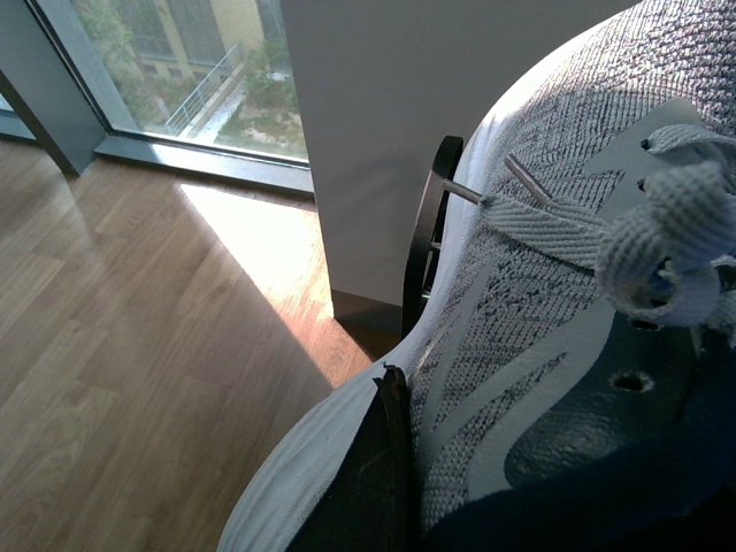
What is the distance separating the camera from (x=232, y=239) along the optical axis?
110.3cm

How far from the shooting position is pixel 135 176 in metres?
1.260

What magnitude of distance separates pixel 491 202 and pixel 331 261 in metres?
0.657

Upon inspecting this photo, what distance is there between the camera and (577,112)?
0.114m

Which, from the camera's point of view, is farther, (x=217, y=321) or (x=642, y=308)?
(x=217, y=321)

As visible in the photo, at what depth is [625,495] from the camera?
5.9 cm

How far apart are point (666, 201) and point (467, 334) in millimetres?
39

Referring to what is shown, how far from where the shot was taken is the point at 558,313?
79 millimetres

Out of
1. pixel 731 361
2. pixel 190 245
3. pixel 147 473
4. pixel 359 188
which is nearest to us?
pixel 731 361

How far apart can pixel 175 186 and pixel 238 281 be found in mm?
386

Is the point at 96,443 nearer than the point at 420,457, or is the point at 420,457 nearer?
the point at 420,457

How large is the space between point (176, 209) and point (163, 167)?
14.9cm

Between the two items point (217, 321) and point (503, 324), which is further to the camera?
point (217, 321)

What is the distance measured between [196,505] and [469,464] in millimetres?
844

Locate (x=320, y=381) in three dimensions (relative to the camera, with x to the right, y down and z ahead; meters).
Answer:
(-0.091, 0.191, 0.889)

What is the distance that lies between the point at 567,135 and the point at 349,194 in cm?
51.3

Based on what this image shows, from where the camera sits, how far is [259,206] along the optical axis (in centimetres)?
116.4

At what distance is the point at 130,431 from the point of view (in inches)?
33.64

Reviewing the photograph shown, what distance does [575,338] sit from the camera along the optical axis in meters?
0.074

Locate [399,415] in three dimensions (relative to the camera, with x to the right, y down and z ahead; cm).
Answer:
(0.6, 2.4, 8.3)

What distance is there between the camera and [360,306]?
84.6cm

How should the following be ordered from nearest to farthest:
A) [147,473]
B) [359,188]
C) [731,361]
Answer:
[731,361], [359,188], [147,473]

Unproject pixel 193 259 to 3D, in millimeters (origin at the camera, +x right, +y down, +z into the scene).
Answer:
(-407, -54, 1075)
